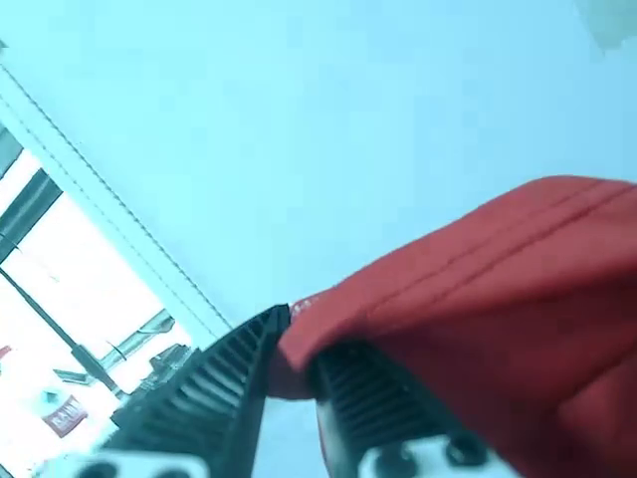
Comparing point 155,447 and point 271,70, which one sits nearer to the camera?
point 155,447

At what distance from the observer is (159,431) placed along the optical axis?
0.282 ft

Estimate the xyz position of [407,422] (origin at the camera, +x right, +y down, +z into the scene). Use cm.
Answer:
(1.8, 3.6, 8.9)

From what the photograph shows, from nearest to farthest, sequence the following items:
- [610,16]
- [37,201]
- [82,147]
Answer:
[610,16]
[82,147]
[37,201]

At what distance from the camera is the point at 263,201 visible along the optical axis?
53.5cm

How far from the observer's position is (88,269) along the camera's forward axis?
153.3 cm

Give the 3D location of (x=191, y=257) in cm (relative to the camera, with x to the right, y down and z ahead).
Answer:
(-15.5, 2.1, 55.6)

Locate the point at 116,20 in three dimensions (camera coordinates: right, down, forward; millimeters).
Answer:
(-216, -237, 486)

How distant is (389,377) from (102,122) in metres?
0.521

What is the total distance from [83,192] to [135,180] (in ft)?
0.202

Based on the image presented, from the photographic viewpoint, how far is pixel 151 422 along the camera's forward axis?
0.290 ft

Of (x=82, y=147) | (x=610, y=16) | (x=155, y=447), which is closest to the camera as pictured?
(x=155, y=447)

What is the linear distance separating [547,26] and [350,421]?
0.520m

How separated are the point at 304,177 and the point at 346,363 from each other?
42.8 cm

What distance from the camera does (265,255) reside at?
0.550 m

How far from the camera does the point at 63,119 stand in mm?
522

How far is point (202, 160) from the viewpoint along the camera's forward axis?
20.75 inches

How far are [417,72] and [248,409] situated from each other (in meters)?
0.467

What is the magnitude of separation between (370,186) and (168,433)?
458mm

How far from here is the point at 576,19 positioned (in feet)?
1.542

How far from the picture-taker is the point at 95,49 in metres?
0.496

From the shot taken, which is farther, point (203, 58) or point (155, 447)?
point (203, 58)

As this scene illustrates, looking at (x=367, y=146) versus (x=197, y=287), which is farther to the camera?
(x=197, y=287)
